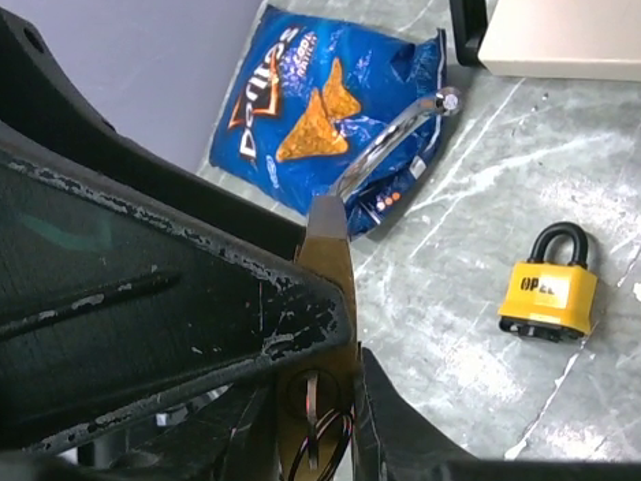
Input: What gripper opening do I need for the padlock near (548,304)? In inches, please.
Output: Something like 1.8 in.
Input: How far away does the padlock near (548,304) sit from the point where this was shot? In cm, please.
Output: Estimated at 29.3 cm.
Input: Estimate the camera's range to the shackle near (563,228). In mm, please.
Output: The shackle near (563,228) sits about 309 mm away.
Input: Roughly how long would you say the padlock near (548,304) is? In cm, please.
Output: Somewhere around 6.8 cm.
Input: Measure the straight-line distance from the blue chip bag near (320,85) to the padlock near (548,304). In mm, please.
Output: That's roughly 279 mm.
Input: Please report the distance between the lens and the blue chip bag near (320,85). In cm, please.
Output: 45.9 cm.
